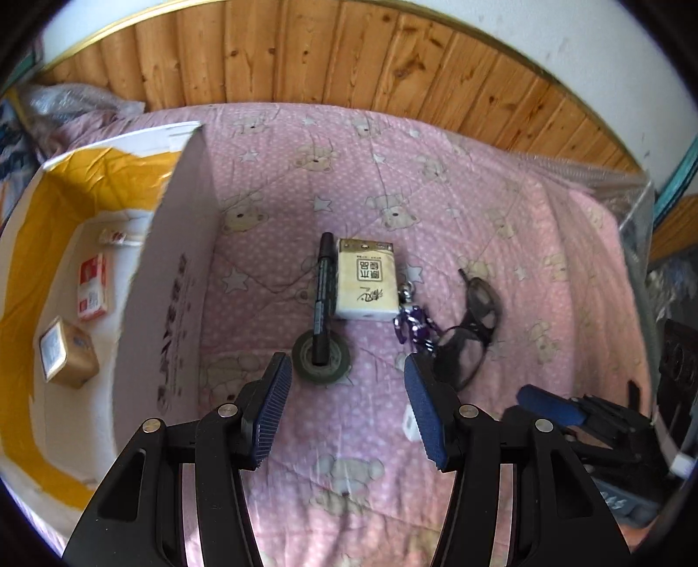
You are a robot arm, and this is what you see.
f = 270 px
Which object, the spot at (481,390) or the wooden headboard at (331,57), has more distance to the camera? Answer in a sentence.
Ranking the spot at (481,390) and the wooden headboard at (331,57) by depth, the farther comes out as the wooden headboard at (331,57).
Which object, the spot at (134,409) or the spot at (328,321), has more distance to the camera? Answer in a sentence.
Ranking the spot at (134,409) and the spot at (328,321) by depth, the farther comes out as the spot at (328,321).
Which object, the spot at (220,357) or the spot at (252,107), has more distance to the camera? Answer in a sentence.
Ranking the spot at (220,357) and the spot at (252,107) by depth, the farther comes out as the spot at (252,107).
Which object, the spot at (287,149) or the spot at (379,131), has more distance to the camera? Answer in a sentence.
Ranking the spot at (287,149) and the spot at (379,131) by depth, the farther comes out as the spot at (379,131).
